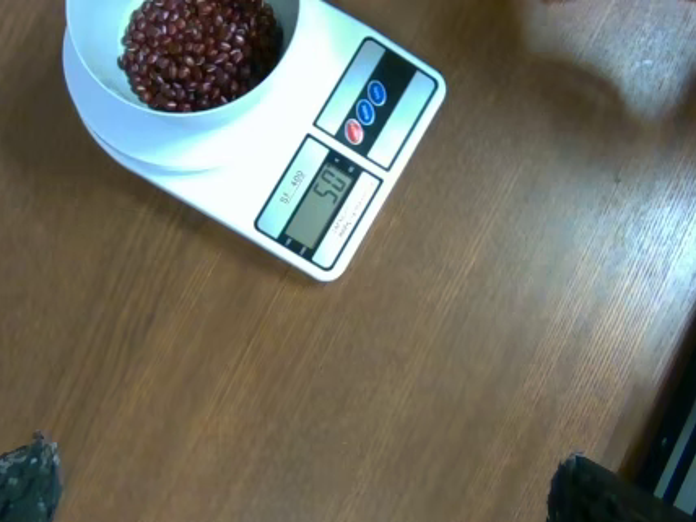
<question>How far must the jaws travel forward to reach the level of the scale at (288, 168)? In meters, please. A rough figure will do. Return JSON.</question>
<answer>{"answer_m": 0.25}</answer>
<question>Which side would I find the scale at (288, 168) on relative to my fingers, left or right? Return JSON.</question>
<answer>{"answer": "left"}</answer>
